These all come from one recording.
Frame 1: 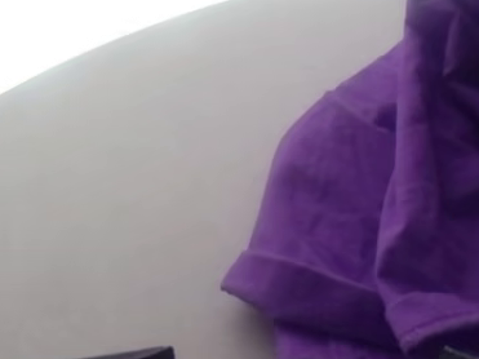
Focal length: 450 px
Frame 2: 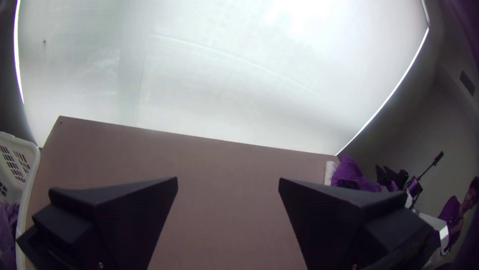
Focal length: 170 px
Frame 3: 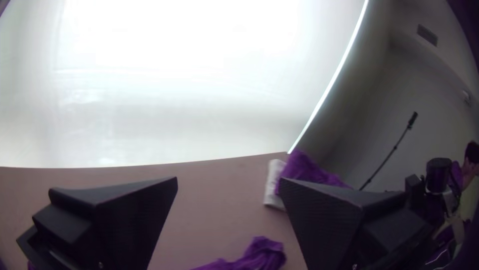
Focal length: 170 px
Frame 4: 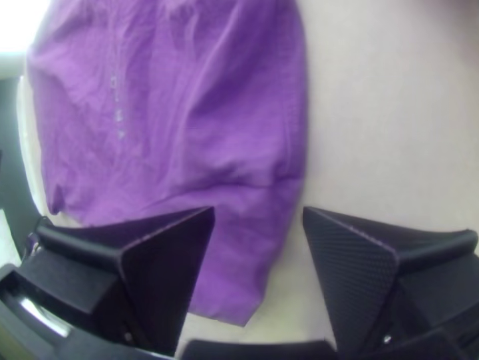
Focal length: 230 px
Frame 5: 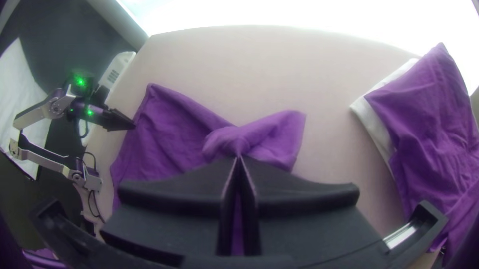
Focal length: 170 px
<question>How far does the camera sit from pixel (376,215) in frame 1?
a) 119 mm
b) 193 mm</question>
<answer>b)</answer>
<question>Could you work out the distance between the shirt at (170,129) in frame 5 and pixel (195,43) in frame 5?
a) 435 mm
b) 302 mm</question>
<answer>b)</answer>
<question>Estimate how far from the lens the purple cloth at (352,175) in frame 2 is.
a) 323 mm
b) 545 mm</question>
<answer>b)</answer>
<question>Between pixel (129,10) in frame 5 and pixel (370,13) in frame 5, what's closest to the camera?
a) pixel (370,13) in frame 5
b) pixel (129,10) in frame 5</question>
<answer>a)</answer>
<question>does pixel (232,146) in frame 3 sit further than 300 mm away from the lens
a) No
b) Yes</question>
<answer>b)</answer>
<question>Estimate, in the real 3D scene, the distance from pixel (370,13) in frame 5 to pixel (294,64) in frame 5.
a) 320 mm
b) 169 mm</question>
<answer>a)</answer>
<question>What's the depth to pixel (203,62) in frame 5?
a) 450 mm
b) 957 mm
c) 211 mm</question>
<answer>a)</answer>
